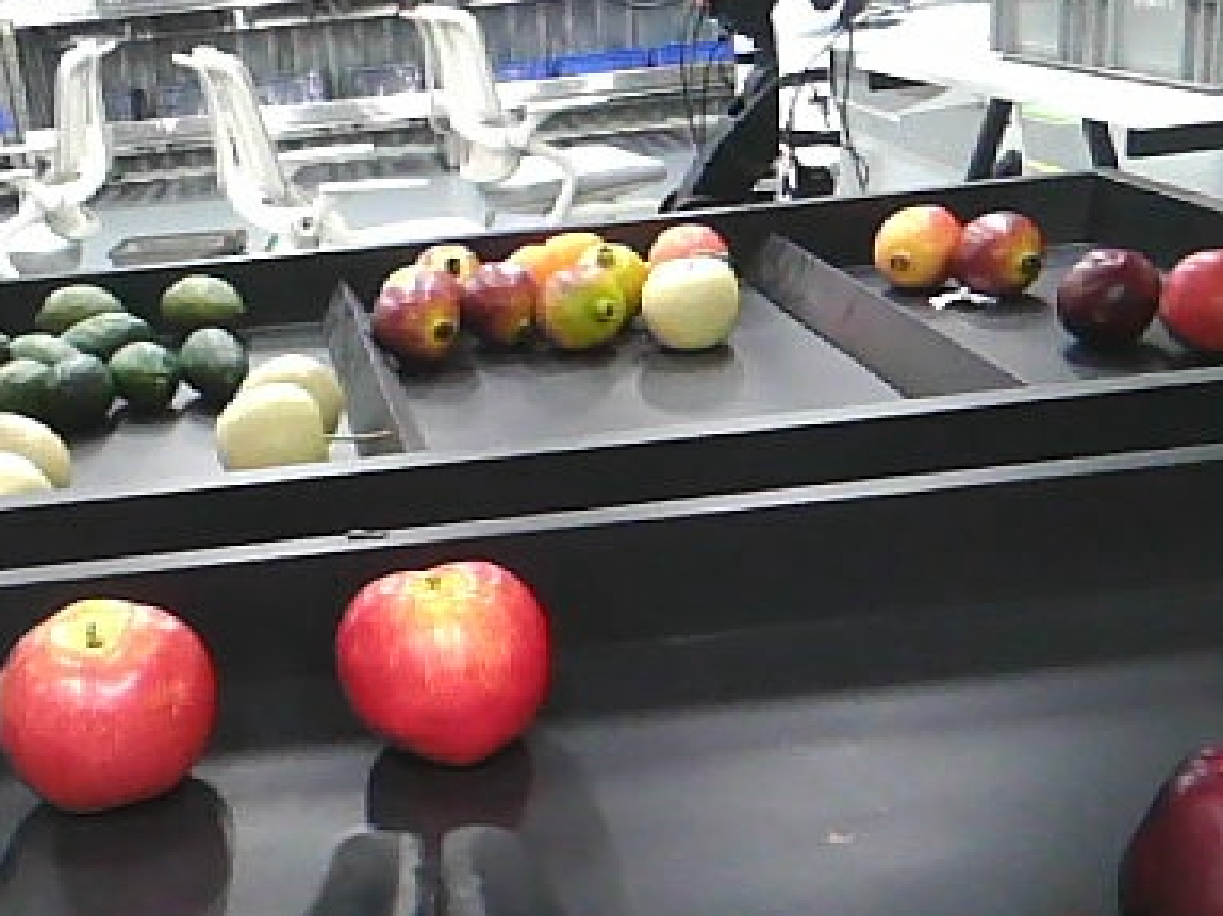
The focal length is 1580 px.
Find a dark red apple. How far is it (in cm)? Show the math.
Pixel: (1112, 285)
Opposite edges: (1108, 247), (1108, 346)
Size in pixels = 346 - 247 = 99 px
Real size: about 7.6 cm
Distance = focal length * real size / size in pixels = 1580 * 7.6 / 99 = 121.3 cm
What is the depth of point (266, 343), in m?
1.549
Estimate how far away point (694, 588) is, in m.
0.833
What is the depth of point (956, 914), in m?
0.589
